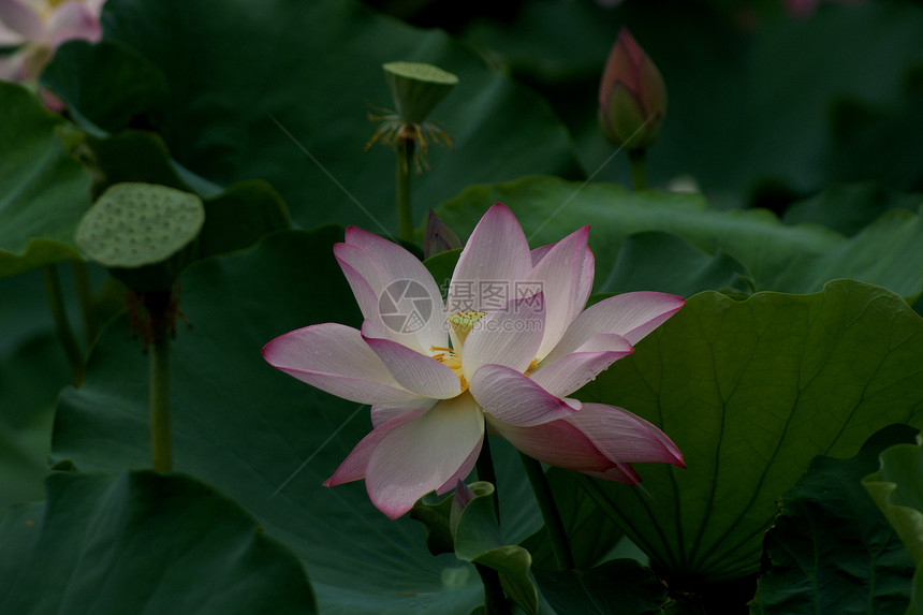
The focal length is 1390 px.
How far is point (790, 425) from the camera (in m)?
0.804
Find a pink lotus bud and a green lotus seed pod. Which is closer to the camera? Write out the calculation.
Pink lotus bud: at (631, 96), depth ≈ 118.0 cm
Green lotus seed pod: at (142, 233), depth ≈ 71.4 cm
Compare the depths: 71.4 < 118.0
Closer: green lotus seed pod
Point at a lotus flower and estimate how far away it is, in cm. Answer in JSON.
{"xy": [479, 362], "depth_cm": 72.8}
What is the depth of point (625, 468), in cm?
73.1
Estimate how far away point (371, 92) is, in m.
1.311
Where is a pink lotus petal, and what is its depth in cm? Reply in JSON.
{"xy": [336, 364], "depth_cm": 74.0}
